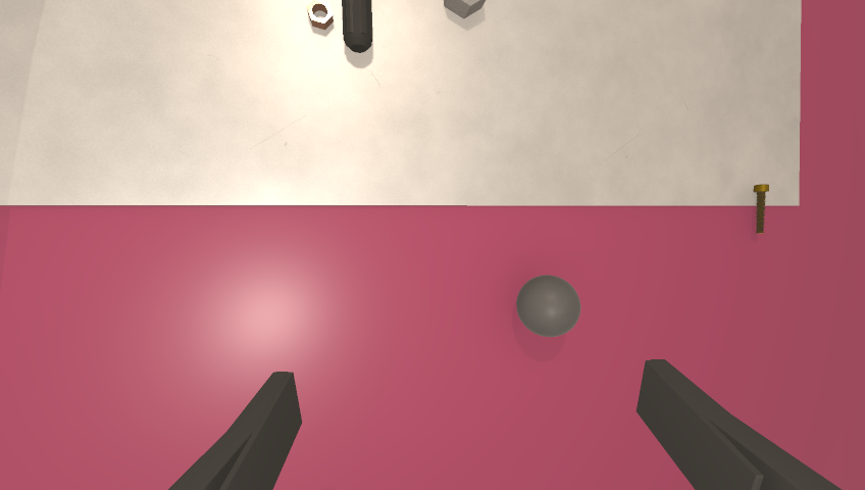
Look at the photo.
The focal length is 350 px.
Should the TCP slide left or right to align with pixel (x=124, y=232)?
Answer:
Looks like left.
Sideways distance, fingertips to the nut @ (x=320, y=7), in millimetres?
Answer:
Estimate: 75 mm left.
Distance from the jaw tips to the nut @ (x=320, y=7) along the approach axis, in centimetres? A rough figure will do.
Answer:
Looks like 15 cm.
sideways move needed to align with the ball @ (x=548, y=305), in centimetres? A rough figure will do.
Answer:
Probably 6 cm right.
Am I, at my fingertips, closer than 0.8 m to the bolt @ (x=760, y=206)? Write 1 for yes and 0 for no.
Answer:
1
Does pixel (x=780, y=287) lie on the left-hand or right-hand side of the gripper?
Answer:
I'm going with right.
